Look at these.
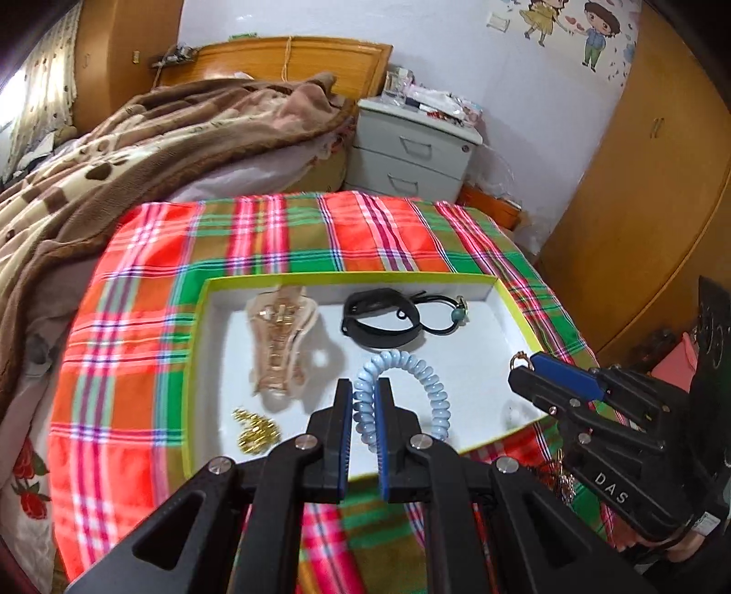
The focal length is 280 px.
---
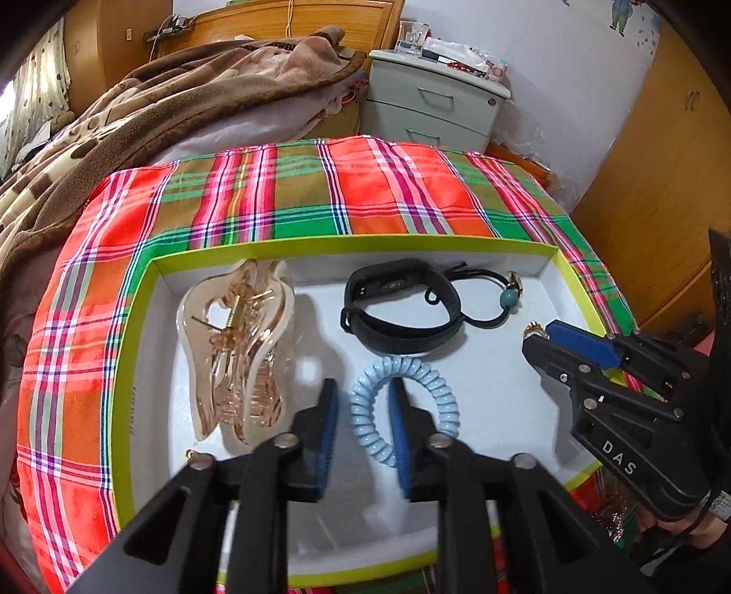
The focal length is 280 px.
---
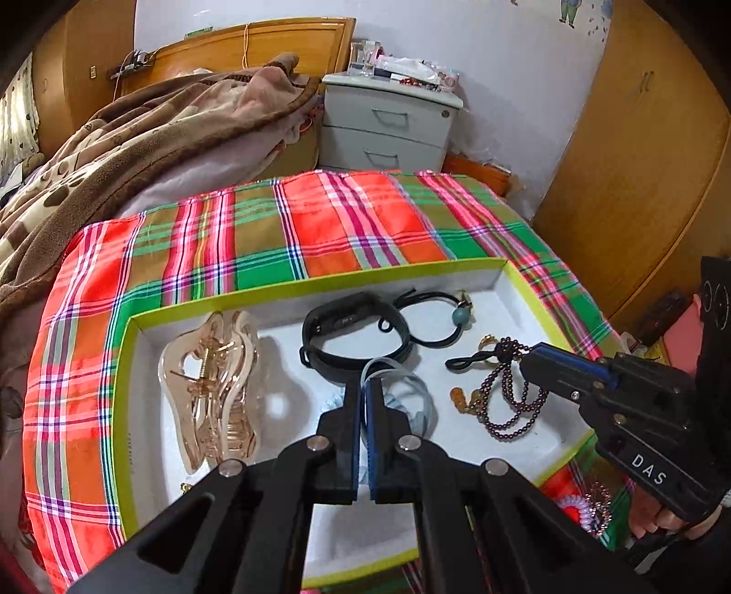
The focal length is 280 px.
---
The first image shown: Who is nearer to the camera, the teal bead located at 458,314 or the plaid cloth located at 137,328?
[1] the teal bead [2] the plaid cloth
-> 2
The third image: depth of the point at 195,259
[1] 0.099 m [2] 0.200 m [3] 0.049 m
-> 2
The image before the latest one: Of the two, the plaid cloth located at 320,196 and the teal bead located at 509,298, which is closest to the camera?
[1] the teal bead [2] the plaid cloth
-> 1
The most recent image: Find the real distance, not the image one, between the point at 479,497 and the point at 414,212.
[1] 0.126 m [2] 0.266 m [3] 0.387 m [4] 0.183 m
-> 2
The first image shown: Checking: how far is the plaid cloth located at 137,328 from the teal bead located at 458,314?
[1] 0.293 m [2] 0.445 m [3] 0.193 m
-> 1
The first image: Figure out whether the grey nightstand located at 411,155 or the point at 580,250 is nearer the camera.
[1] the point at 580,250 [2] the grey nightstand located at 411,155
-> 2
